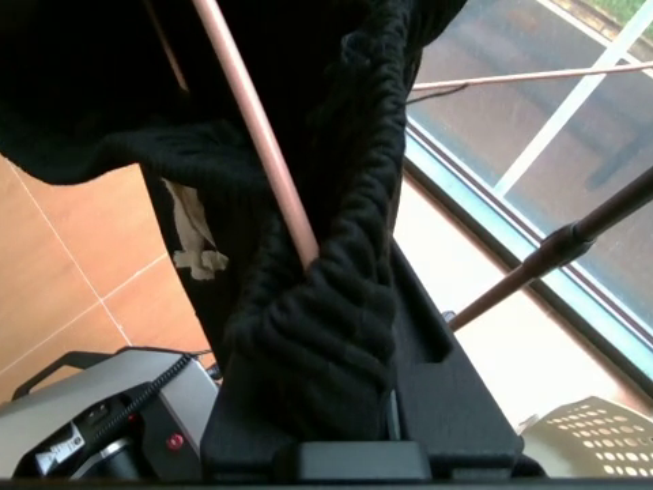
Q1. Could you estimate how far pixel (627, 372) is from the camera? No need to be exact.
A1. 45 inches.

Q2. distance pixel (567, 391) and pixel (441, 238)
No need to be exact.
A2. 19 inches.

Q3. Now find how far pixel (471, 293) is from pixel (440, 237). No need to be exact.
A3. 7 inches.

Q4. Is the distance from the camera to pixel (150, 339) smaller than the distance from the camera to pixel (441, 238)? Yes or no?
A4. Yes.

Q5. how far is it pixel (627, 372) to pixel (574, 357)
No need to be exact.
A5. 5 inches.

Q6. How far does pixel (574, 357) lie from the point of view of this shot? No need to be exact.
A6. 45 inches.

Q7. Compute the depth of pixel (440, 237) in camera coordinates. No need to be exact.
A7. 50 inches.

